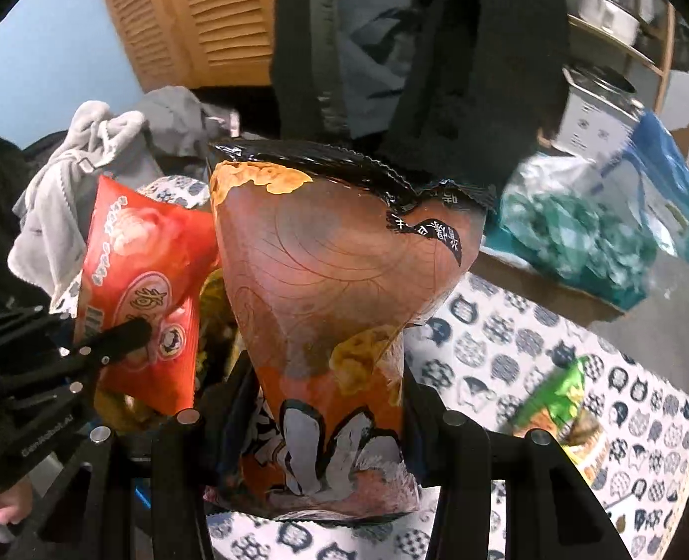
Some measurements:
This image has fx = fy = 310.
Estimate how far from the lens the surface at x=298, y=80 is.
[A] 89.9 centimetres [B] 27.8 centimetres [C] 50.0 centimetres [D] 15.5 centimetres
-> [C]
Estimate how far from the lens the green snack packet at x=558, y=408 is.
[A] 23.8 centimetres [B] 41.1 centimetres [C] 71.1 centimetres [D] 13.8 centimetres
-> [A]
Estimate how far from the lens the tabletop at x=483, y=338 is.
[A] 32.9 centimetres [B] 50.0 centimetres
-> [A]
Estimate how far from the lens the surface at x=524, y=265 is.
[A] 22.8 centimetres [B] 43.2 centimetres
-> [B]
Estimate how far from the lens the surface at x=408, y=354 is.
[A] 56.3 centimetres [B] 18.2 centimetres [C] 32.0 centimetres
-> [C]
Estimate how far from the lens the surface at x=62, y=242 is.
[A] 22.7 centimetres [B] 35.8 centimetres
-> [B]
